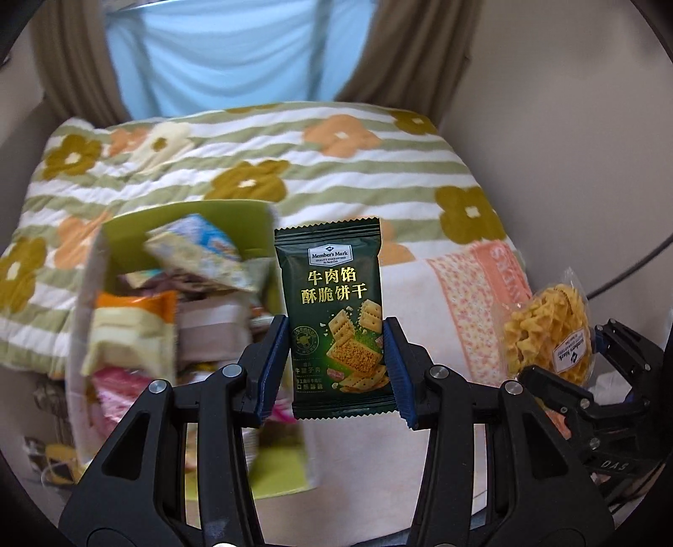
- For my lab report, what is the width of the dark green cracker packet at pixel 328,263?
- That'd be about 4.3 cm.
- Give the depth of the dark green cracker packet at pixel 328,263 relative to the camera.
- It's roughly 12.1 cm from the lens.
